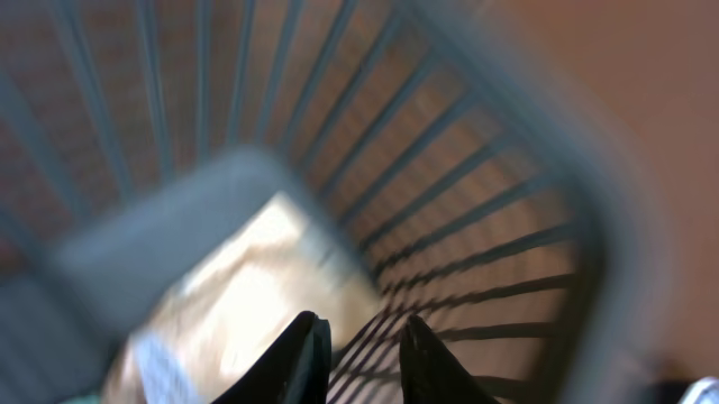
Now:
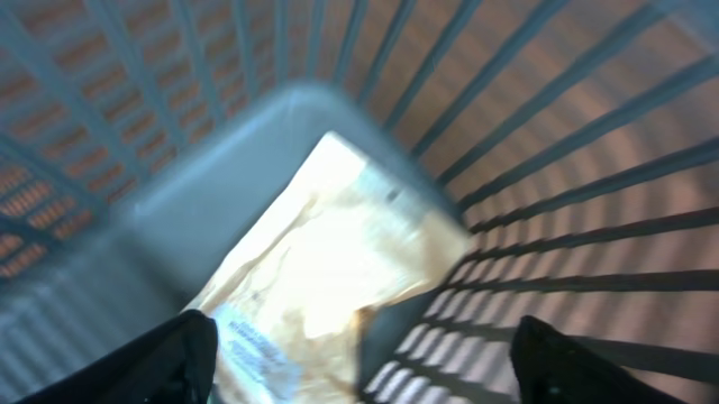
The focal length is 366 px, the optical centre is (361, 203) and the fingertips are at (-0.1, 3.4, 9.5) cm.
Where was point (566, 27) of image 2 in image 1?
[459, 133]
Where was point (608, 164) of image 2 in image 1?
[487, 239]
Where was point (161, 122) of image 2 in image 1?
[112, 169]
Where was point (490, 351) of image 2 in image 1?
[384, 391]
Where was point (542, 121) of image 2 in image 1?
[444, 200]
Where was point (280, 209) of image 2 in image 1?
[221, 257]
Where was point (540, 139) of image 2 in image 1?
[443, 215]
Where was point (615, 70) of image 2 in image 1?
[491, 169]
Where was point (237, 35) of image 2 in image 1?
[197, 103]
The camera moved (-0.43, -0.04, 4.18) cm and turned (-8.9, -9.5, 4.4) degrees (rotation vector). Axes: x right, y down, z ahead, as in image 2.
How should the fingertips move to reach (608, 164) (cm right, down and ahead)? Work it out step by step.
Same point in image 1: (487, 239)
Lens distortion: small
Without the rotation = (487, 239) rotated by (8.9, 9.5, -4.4) degrees = (560, 170)
Parallax in x = 560 - 608 = -48 px
Pixels from centre = 560 - 361 = 199 px
Depth = (focal length * move right - pixels from centre * move ahead) / parallax = (366 * (-0.43) - 199 * 4.18) / (-48) = (-157.38 - 831.82) / (-48) = -989.2 / (-48) = 20.6 cm
Right of the camera ≈ 14.1 cm
Down from the camera ≈ -2.2 cm
From the fingertips = (right, down, depth) - fingertips = (14.1, -2.2, 20.6) - (-0.1, 3.4, 9.5) = (14.2, -5.6, 11.1) cm
If I closed now, would that point be between the fingertips? no
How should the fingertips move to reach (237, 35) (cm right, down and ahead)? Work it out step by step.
Same point in image 1: (197, 103)
Lens distortion: small
Without the rotation = (197, 103) rotated by (8.9, 9.5, -4.4) degrees = (250, 58)
Parallax in y = 58 - 35 = 23 px
Pixels from centre = 58 - 203 = -145 px
Depth = (focal length * move down - pixels from centre * move ahead) / parallax = (366 * (-0.04) - (-145) * 4.18) / 23 = (-14.64 - (-606.1)) / 23 = 591.46 / 23 = 25.7 cm
Right of the camera = (x - centre x) * depth / focal length = (237 - 361) * 25.7 / 366 = -8.7 cm
Down from the camera = (y - centre y) * depth / focal length = (35 - 203) * 25.7 / 366 = -11.8 cm
From the fingertips = (right, down, depth) - fingertips = (-8.7, -11.8, 25.7) - (-0.1, 3.4, 9.5) = (-8.6, -15.2, 16.2) cm
If I closed now, would that point be between the fingertips? no
